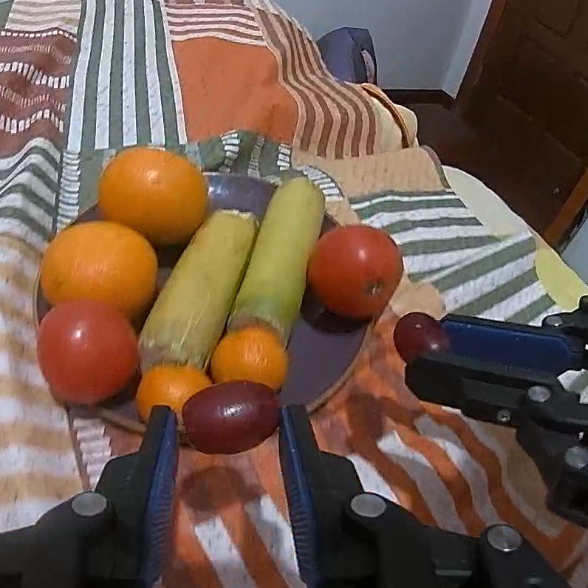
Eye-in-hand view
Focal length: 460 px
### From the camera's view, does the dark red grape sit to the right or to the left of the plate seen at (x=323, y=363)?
left

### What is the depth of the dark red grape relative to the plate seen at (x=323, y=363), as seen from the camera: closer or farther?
closer

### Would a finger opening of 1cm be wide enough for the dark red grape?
No

